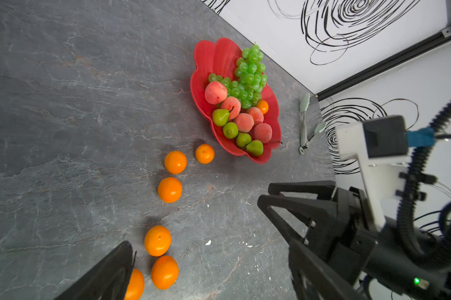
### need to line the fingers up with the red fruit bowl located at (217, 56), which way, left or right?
Right.

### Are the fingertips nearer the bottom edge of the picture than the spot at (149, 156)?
Yes.

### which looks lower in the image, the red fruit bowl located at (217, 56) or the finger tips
The finger tips.

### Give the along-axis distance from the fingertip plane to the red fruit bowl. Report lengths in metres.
0.342 meters.

